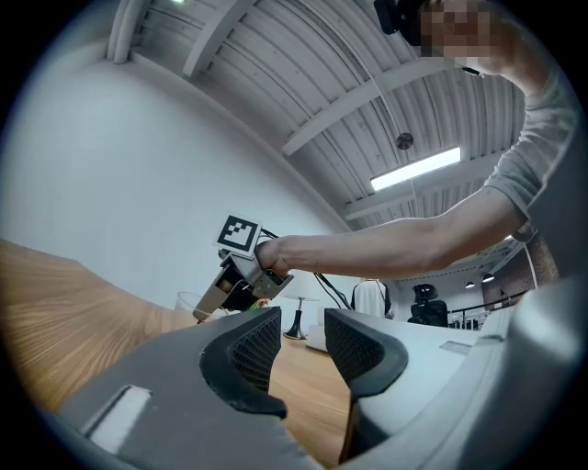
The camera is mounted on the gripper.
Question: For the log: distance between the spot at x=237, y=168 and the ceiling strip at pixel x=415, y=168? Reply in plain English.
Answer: 1.90 m or so.

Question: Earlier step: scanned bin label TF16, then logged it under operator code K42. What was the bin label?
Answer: TF16

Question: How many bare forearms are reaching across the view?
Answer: There is one bare forearm reaching across.

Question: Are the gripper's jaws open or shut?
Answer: Open

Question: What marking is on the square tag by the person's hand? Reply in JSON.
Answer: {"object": "square tag", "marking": "black and white blocky pattern"}

